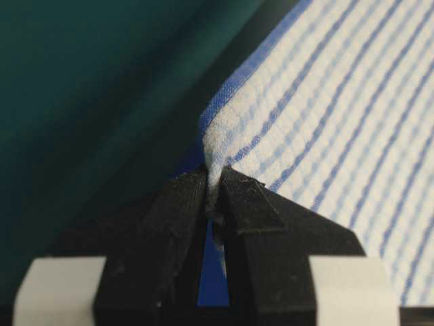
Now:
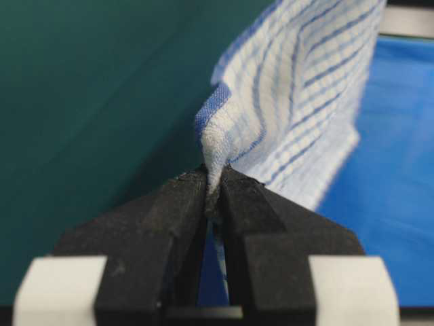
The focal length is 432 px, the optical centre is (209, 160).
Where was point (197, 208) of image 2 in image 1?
on the gripper
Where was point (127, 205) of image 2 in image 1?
on the gripper
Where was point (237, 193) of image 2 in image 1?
on the gripper
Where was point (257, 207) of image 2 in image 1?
on the gripper
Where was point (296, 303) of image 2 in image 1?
on the gripper
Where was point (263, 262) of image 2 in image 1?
on the gripper
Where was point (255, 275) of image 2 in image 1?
on the gripper
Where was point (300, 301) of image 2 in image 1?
on the gripper
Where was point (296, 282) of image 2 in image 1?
on the gripper
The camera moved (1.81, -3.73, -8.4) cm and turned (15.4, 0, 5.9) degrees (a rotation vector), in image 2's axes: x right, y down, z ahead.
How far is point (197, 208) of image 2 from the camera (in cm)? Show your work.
In image 1: it moves with the camera, so can't triangulate
Estimated depth ≈ 12.1 cm
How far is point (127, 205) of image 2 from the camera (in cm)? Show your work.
In image 1: it moves with the camera, so can't triangulate
Estimated depth ≈ 11.4 cm
